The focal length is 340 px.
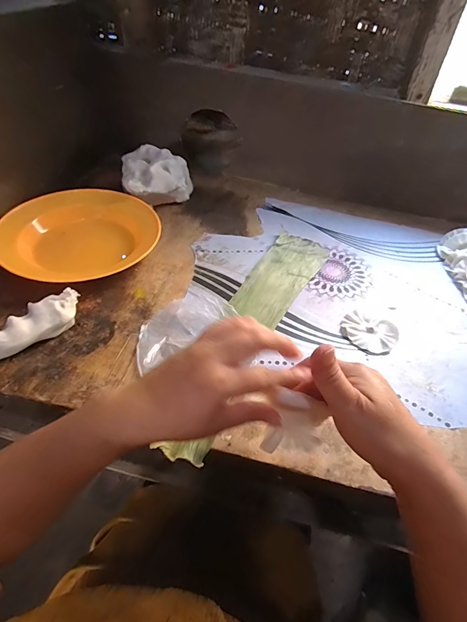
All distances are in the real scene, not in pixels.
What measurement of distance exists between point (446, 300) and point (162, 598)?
0.507 meters

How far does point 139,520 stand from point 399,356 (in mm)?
457

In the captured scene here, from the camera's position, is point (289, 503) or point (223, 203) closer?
point (289, 503)

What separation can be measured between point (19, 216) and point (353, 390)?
0.529 metres

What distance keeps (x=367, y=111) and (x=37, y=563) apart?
3.723 feet

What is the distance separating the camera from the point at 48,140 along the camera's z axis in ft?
1.792

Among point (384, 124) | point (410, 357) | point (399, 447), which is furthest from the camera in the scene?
point (384, 124)

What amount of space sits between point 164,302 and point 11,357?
0.183m

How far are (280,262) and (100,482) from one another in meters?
0.783

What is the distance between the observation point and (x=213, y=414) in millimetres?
244

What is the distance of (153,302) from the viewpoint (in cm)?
45.6

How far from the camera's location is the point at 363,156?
61.7 cm

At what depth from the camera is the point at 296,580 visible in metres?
0.494

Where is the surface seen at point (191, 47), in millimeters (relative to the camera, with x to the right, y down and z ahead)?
(-89, -560, 737)

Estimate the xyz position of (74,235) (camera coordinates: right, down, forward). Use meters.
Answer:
(-0.244, -0.116, 0.531)

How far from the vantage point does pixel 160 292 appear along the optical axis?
47.0cm

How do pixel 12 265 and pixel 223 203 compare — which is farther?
pixel 223 203

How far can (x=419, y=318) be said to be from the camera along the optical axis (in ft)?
1.530

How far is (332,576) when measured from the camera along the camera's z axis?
0.826 m

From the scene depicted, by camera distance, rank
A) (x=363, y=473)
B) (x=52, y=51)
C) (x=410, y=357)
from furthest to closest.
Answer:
(x=52, y=51)
(x=410, y=357)
(x=363, y=473)

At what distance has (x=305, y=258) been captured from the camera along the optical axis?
0.532 m

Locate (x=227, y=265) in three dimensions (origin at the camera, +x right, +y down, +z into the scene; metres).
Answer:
(-0.008, -0.069, 0.515)

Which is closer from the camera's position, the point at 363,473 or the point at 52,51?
the point at 363,473
